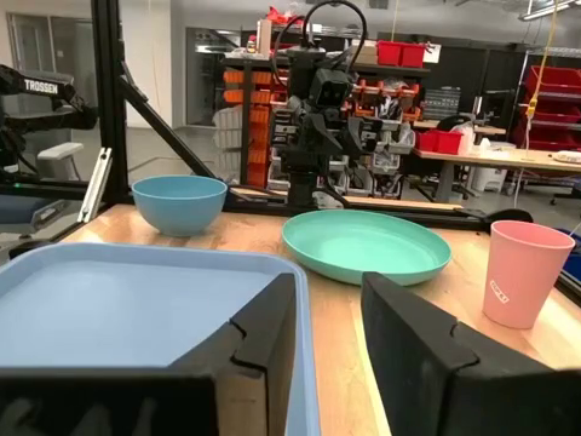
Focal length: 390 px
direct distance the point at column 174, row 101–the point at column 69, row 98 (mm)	4403
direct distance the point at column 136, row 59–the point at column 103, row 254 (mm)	4704
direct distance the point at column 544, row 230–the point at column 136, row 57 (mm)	4947
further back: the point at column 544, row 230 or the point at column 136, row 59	point at column 136, row 59
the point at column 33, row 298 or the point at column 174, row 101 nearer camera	point at column 33, row 298
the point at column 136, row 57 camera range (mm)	4526
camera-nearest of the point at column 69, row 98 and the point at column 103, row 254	point at column 103, row 254
